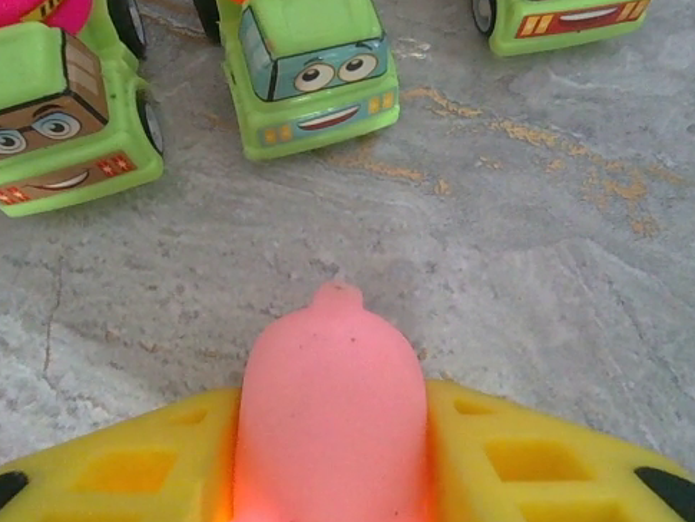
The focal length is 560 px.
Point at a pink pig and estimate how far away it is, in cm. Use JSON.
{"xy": [330, 393], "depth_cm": 7.5}
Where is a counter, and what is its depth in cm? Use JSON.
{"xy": [581, 228], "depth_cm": 10.4}
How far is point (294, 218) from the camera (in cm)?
10.5
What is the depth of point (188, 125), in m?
0.109
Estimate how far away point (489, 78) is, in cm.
11.1
